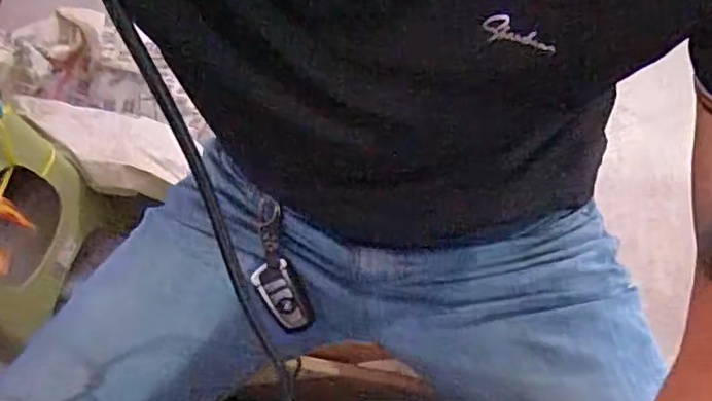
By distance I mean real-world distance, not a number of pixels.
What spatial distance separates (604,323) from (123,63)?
3.648 ft

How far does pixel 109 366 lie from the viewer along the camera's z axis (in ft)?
1.854

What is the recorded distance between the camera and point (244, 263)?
1.952 ft

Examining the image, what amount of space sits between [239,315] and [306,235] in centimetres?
11.2

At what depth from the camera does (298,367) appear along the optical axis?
67.9cm

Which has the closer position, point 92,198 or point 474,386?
point 474,386

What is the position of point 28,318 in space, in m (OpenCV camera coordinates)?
(-0.512, 0.184, 1.002)

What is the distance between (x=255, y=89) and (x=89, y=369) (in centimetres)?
29.1

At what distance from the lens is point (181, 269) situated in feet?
1.941

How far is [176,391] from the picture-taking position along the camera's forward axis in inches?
23.34

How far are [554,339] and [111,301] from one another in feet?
1.310

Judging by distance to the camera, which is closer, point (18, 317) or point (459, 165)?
point (459, 165)

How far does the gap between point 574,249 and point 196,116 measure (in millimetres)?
849

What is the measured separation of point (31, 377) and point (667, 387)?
19.66 inches

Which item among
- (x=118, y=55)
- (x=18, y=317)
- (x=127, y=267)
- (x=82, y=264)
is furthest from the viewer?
(x=118, y=55)

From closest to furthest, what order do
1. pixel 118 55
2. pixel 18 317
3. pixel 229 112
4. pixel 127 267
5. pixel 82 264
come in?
pixel 229 112
pixel 127 267
pixel 18 317
pixel 82 264
pixel 118 55

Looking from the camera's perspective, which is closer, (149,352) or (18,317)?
(149,352)

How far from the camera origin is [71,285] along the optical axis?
42.18 inches

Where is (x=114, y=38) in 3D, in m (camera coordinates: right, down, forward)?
(-0.500, -0.336, 1.331)

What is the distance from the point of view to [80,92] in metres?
1.386

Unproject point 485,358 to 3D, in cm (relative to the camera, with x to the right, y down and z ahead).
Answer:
(11.2, 13.7, 55.7)

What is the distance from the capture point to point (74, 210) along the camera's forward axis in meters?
1.069

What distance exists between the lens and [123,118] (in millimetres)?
1234
